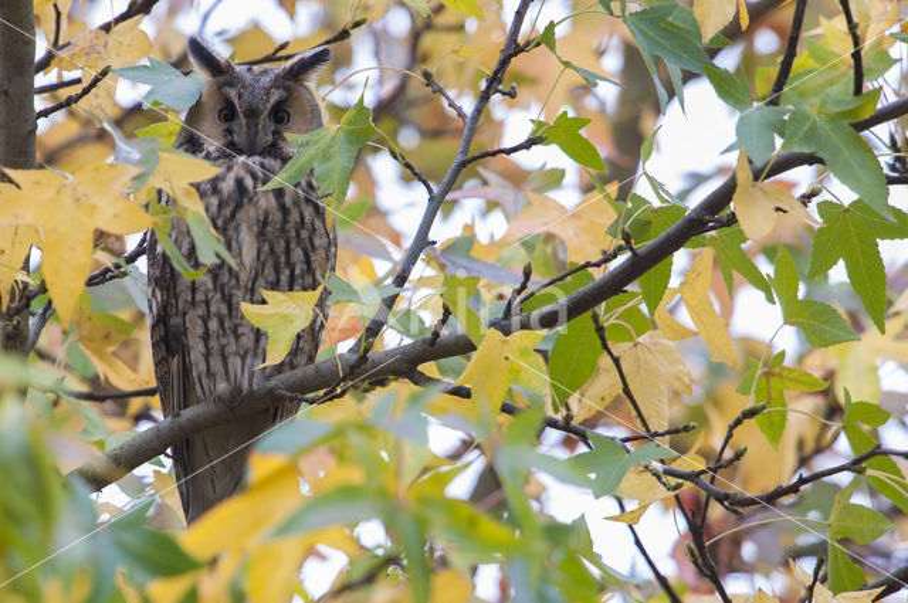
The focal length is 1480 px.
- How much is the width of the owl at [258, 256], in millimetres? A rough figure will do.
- Best guess: 139 mm.
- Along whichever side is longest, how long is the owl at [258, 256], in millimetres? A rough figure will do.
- Probably 348 mm.
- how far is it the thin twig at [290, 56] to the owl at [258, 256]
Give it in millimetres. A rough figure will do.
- Straight line: 161 mm.
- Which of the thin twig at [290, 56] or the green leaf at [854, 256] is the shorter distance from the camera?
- The green leaf, it seems.
